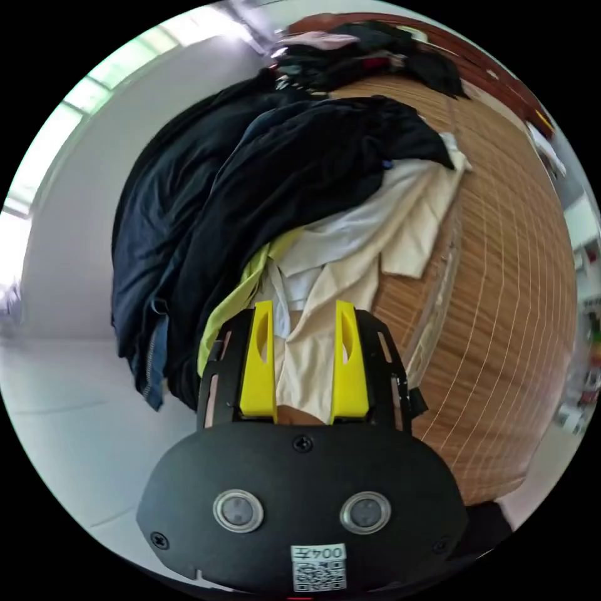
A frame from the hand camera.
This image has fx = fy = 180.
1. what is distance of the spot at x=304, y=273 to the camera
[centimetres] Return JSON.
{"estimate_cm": 35.5}
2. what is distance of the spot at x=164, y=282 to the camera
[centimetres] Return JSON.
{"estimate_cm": 35.4}
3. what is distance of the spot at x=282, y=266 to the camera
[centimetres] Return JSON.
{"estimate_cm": 35.4}
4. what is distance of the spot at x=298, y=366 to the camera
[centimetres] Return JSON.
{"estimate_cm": 36.7}
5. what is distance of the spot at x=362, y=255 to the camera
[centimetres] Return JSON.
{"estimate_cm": 32.9}
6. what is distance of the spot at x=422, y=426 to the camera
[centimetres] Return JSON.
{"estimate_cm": 29.3}
